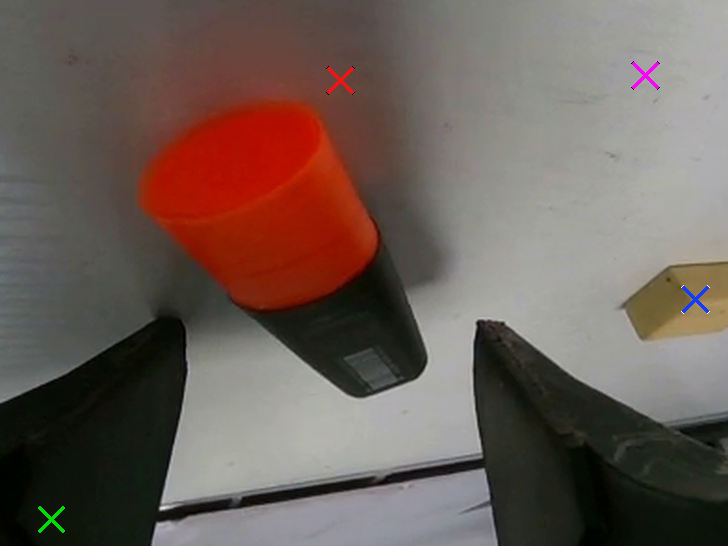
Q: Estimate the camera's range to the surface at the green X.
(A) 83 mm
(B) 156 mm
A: (A) 83 mm
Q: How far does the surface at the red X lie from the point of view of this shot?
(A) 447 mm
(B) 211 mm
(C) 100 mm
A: (C) 100 mm
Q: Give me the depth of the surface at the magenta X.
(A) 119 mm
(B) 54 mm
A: (A) 119 mm
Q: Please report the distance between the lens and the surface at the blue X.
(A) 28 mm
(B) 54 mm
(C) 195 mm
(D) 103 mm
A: (C) 195 mm
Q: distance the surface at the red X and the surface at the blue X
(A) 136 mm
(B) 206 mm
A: (A) 136 mm
